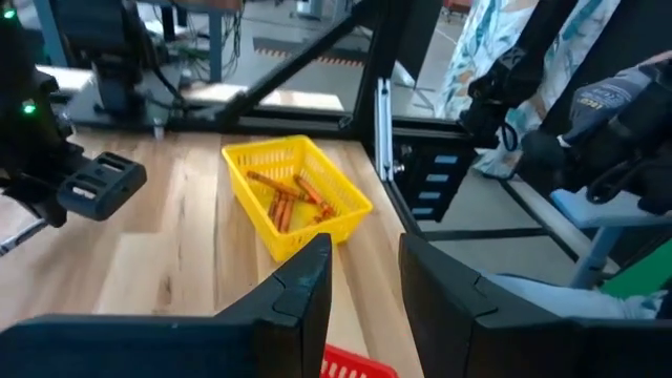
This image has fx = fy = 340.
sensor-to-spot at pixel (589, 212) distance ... 0.66 meters.
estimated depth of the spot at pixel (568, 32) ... 1.79 meters.
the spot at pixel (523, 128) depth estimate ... 2.07 meters.
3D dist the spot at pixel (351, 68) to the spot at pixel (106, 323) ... 3.67 meters.
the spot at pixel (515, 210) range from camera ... 2.06 meters.
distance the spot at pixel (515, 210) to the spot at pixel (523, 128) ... 0.50 meters.
